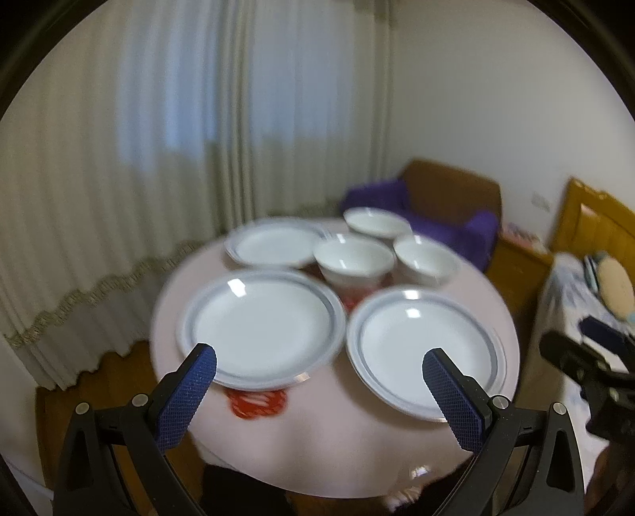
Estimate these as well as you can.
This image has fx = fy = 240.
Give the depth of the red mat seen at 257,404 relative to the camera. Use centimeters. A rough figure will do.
22

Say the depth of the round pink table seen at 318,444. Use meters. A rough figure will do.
0.19

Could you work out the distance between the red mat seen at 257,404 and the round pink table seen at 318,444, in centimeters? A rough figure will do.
7

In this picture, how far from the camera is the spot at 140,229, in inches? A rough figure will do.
31

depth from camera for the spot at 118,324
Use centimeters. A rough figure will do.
82

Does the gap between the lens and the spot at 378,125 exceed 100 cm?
yes

